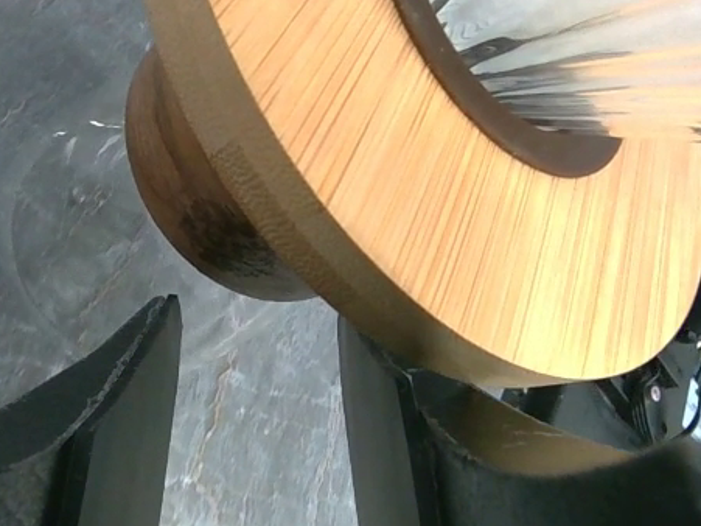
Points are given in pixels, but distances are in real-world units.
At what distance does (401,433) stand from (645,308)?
2.05 inches

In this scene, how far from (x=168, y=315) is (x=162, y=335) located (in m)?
0.012

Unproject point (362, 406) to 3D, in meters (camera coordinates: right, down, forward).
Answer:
(0.002, 0.024, 0.117)

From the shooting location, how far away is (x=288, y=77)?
0.241 feet

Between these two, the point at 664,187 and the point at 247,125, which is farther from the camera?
the point at 664,187

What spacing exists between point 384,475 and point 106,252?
13.7 cm

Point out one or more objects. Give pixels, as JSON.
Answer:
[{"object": "collar", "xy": [406, 165]}]

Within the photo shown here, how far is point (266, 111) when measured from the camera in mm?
71

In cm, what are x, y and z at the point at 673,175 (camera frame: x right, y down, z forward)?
(5.8, -1.6, 12.9)

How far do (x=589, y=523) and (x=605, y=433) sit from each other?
0.335m

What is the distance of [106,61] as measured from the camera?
22.0 cm

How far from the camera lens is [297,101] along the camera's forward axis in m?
0.074

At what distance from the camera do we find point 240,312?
0.760 ft

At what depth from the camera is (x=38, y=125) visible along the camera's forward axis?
0.650 feet

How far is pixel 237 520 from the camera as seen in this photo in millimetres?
213

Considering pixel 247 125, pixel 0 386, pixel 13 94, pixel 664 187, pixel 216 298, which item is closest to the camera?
pixel 247 125

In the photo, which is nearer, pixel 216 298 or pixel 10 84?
pixel 10 84

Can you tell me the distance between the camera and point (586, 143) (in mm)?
110
